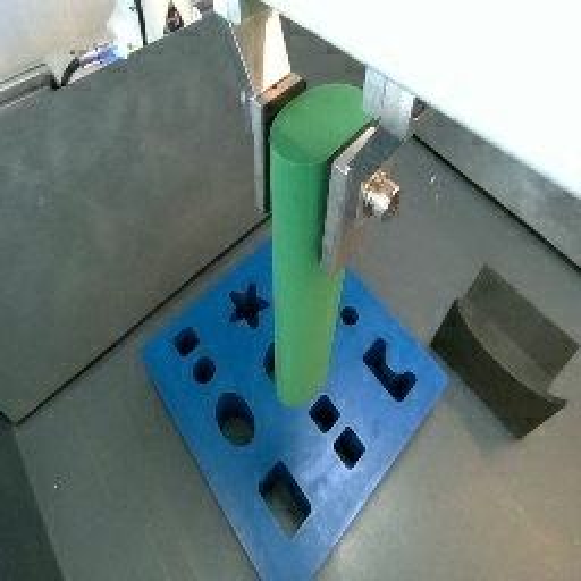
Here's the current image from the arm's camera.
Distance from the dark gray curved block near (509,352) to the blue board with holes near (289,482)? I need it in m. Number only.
0.296
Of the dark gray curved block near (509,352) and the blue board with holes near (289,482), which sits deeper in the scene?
dark gray curved block
